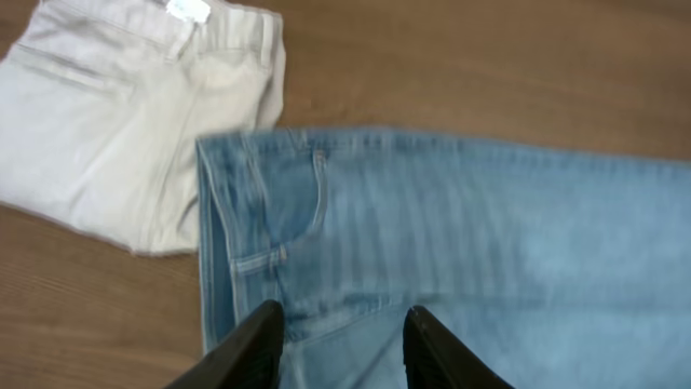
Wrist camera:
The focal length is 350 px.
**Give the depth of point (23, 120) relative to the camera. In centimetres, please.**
Roughly 30.9 centimetres.

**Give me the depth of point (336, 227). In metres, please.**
Roughly 0.353 metres.

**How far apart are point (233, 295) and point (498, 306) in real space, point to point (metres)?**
Roughly 0.251 metres.

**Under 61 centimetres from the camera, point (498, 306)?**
Yes.

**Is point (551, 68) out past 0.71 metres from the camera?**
No.

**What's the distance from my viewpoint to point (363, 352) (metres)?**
Roughly 0.320 metres.

